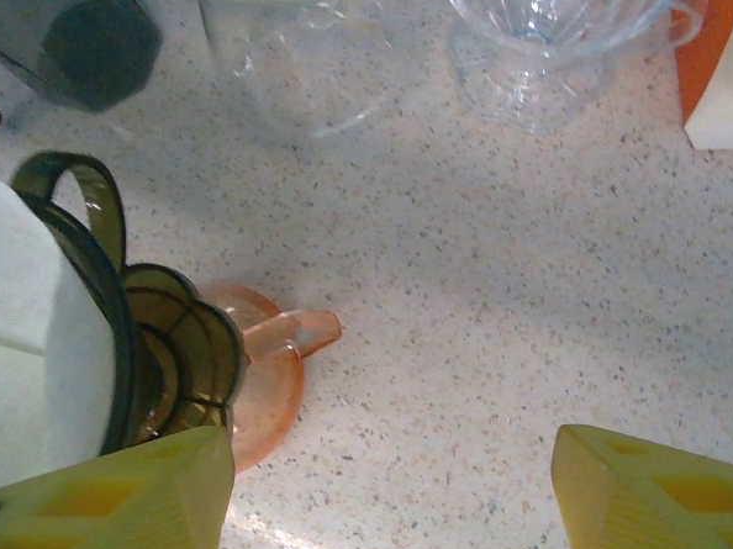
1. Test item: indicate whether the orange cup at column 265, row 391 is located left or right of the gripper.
Left
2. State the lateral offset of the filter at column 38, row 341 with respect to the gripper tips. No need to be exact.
7 cm to the left
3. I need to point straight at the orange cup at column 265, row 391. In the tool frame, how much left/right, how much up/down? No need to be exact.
7 cm to the left, 10 cm down
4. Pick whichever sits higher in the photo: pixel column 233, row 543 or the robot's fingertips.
The robot's fingertips
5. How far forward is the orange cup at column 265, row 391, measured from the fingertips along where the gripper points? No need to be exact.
14 cm
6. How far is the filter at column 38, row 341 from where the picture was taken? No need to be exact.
10 cm
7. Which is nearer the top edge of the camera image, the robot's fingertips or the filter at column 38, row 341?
The filter at column 38, row 341
